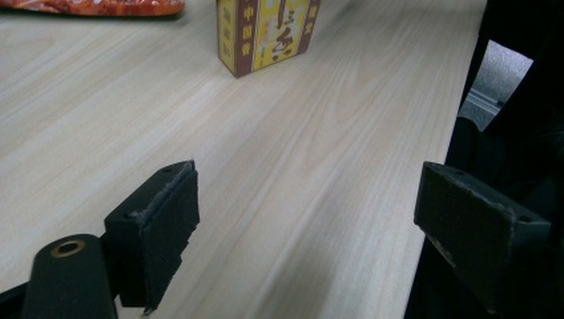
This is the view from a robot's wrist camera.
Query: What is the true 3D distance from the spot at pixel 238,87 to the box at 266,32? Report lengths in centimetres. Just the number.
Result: 3.6
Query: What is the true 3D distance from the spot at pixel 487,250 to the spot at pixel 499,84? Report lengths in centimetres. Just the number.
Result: 155.8
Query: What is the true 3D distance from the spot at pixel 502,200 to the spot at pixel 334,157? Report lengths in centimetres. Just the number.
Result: 9.9
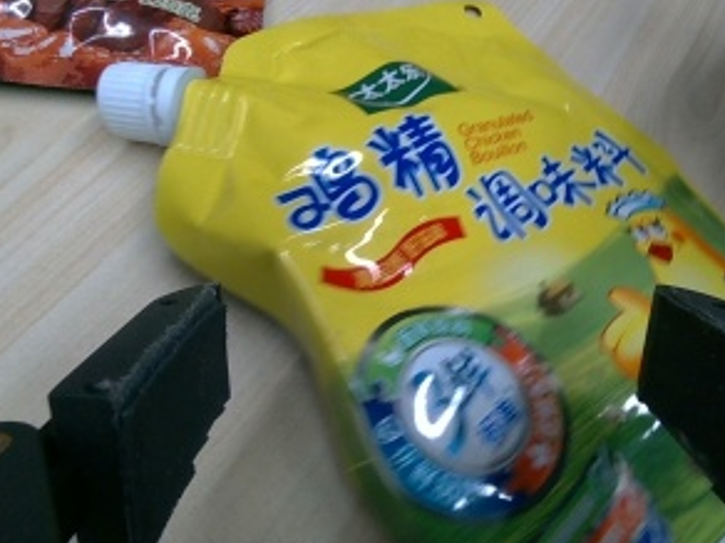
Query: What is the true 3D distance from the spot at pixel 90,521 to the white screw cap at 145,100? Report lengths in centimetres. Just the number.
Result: 10.7
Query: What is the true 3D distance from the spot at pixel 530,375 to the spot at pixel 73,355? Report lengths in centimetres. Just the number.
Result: 10.0
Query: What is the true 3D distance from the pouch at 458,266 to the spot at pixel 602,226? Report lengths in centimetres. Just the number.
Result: 4.0
